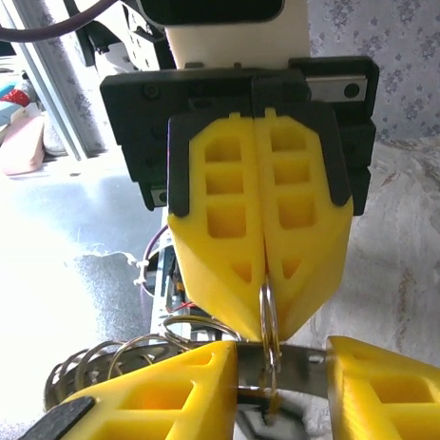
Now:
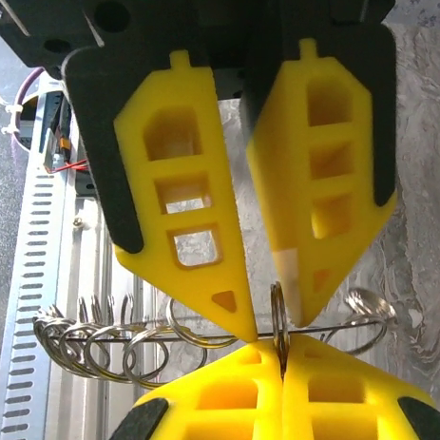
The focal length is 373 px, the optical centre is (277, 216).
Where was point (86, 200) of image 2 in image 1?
[198, 333]
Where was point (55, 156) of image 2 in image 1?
[173, 298]
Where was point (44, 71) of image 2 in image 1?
[163, 232]
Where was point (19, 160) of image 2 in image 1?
[146, 304]
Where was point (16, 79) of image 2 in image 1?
[144, 241]
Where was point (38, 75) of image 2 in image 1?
[159, 235]
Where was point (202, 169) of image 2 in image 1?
moved
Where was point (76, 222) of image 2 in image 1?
hidden
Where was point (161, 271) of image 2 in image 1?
moved
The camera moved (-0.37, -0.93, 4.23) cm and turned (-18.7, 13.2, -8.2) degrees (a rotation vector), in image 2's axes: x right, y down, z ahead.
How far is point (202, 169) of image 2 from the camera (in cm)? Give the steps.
Match in image 1: it moved, so can't triangulate
Depth by eye ≈ 7.4 cm
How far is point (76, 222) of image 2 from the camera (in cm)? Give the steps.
Match in image 1: hidden, so can't triangulate
Depth by eye ≈ 38.4 cm
